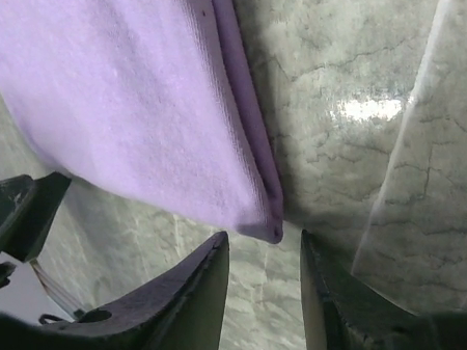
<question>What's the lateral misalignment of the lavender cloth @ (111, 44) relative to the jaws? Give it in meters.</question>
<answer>0.059 meters left</answer>
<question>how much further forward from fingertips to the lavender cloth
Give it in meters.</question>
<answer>0.061 meters</answer>
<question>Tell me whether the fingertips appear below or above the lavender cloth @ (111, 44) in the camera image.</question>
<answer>below</answer>
